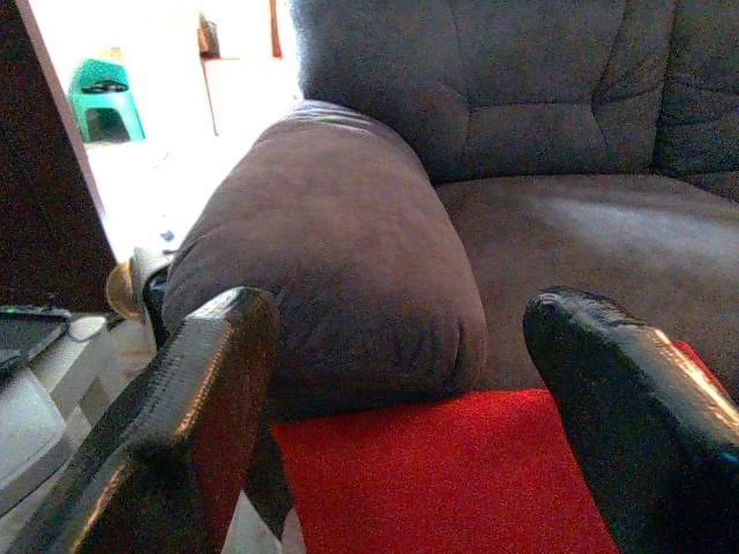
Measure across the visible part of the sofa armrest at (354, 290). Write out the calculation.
Physical size ~ 28.8 cm
Endpoints: (225, 181), (468, 387)
Size in pixels = sqrt((468 - 225)**2 + (387 - 181)**2) = 319 px
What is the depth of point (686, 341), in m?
0.45
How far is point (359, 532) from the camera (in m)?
0.35
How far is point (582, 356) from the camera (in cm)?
7.9
